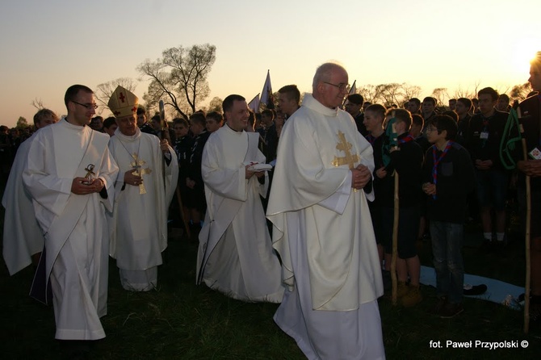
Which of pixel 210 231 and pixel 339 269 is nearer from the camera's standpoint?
pixel 339 269

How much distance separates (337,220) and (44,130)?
312cm

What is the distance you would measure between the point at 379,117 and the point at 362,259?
7.69 feet

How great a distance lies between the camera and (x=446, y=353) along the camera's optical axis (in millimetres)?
4621

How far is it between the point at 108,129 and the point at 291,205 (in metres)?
6.34

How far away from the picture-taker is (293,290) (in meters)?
5.01

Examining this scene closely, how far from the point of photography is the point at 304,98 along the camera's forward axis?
15.8ft

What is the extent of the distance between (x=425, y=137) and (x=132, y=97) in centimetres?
471

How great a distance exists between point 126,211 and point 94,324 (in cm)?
223

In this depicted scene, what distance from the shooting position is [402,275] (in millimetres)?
6195

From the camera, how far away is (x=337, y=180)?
437 cm

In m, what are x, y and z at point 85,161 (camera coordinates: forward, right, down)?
(5.16, -1.95, -0.20)

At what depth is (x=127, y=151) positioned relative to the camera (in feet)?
22.5

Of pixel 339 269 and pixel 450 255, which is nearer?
pixel 339 269

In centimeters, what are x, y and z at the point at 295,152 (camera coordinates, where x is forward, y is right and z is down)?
(451, 23, -26)

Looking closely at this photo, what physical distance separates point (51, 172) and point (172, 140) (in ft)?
29.1

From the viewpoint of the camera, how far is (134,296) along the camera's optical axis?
6.49 m

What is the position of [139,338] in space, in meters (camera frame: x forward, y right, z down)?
(5.20, -1.40, 1.69)

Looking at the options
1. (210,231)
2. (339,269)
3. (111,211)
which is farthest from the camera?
(210,231)

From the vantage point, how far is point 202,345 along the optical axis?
485 cm

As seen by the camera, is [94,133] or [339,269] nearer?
[339,269]

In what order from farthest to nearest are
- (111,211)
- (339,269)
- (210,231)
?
(210,231) → (111,211) → (339,269)

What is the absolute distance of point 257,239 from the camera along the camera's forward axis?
6.43 meters
